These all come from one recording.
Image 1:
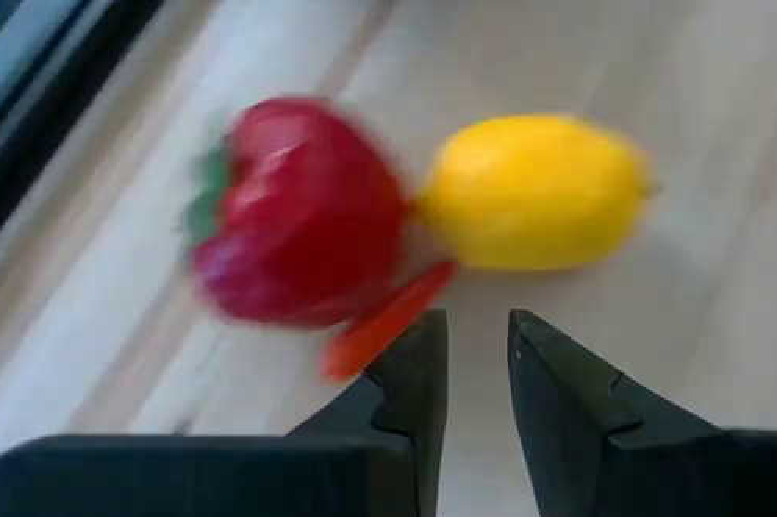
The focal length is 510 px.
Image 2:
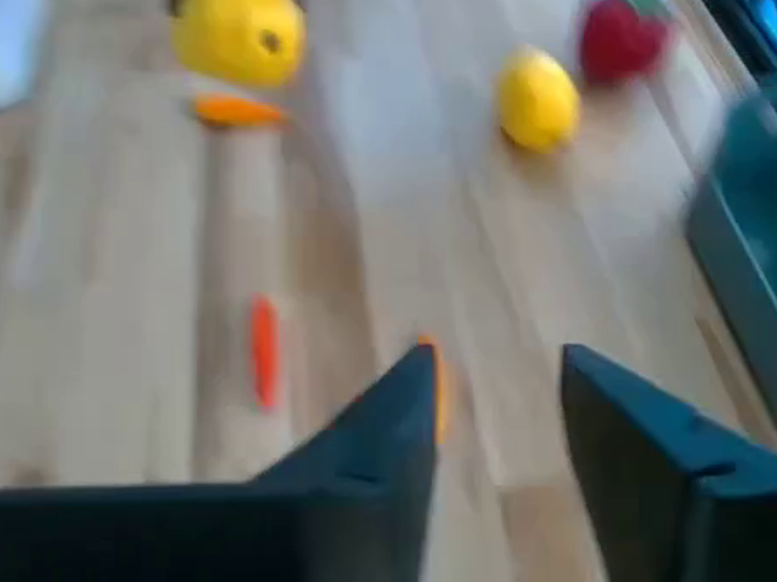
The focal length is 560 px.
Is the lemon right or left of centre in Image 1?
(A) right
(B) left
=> A
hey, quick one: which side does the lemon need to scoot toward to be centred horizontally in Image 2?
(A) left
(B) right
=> A
